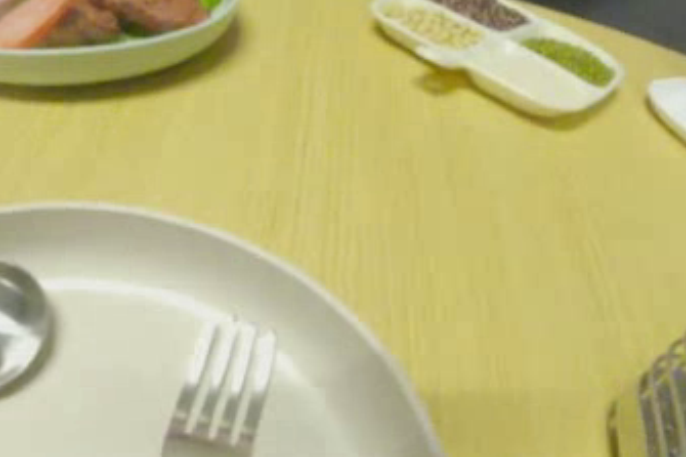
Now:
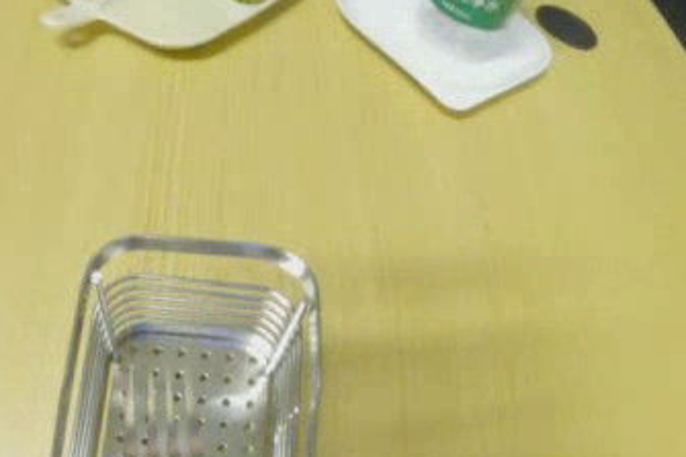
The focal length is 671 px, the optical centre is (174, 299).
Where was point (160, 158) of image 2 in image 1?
[568, 212]
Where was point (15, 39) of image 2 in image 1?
[365, 70]
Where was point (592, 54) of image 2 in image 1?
out of view
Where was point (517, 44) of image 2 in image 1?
out of view
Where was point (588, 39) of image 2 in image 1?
out of view
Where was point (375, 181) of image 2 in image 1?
out of view
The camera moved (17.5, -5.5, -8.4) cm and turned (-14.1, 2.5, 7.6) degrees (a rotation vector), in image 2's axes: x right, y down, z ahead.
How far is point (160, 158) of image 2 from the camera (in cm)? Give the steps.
In image 1: (568, 212)
Lens distortion: too large to triangulate
Depth by eye ≈ 35.4 cm
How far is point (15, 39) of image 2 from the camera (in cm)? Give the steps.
In image 1: (365, 70)
Lens distortion: too large to triangulate
Depth by eye ≈ 40.3 cm
